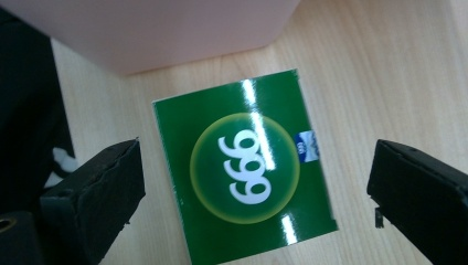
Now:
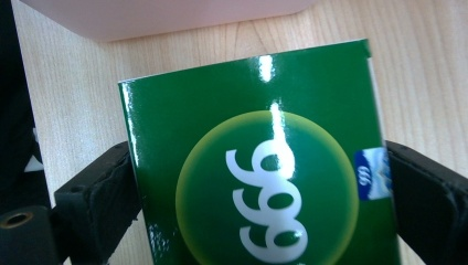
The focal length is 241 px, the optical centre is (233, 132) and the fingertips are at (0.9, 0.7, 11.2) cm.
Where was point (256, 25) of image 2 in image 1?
[235, 57]
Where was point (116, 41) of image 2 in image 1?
[132, 74]
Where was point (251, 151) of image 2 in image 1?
[233, 137]
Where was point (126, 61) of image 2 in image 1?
[140, 88]
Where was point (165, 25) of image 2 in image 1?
[169, 61]
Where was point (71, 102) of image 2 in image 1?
[99, 120]
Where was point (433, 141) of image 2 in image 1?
[372, 133]
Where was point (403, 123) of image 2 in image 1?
[348, 120]
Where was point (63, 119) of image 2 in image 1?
[93, 134]
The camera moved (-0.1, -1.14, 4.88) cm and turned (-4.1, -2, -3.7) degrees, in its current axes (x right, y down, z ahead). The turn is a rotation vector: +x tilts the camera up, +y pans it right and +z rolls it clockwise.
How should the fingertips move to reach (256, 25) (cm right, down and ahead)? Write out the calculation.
Same point in image 1: (235, 57)
Lens distortion: small
Without the rotation = (235, 57) rotated by (4.1, 2, 3.7) degrees = (249, 38)
Parallax in y = 38 − 25 = 13 px
Pixels from centre = 38 − 132 = -94 px
Depth = (focal length × move down − pixels from centre × move ahead) ÷ parallax = (241 × (-1.14) − (-94) × 4.88) ÷ 13 = (-274.74 − (-458.72)) ÷ 13 = 183.98 ÷ 13 = 14.2 cm
Right of the camera = (x − centre x) × depth ÷ focal length = (256 − 233) × 14.2 ÷ 241 = 1.4 cm
Down from the camera = (y − centre y) × depth ÷ focal length = (25 − 132) × 14.2 ÷ 241 = -6.3 cm
From the fingertips = (right, down, depth) − fingertips = (1.4, -6.3, 14.2) − (0.9, 0.7, 11.2) = (0.5, -7.0, 3.0) cm
Would closing now pinch that exact spot? no
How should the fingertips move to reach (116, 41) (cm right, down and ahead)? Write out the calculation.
Same point in image 1: (132, 74)
Lens distortion: small
Without the rotation = (132, 74) rotated by (4.1, 2, 3.7) degrees = (144, 50)
Parallax in x = 144 − 116 = 28 px
Pixels from centre = 144 − 233 = -89 px
Depth = (focal length × move right − pixels from centre × move ahead) ÷ parallax = (241 × (-0.1) − (-89) × 4.88) ÷ 28 = (-24.1 − (-434.32)) ÷ 28 = 410.22 ÷ 28 = 14.7 cm
Right of the camera = (x − centre x) × depth ÷ focal length = (116 − 233) × 14.7 ÷ 241 = -7.1 cm
Down from the camera = (y − centre y) × depth ÷ focal length = (41 − 132) × 14.7 ÷ 241 = -5.6 cm
From the fingertips = (right, down, depth) − fingertips = (-7.1, -5.6, 14.7) − (0.9, 0.7, 11.2) = (-8.0, -6.3, 3.5) cm
Would closing now pinch that exact spot? no
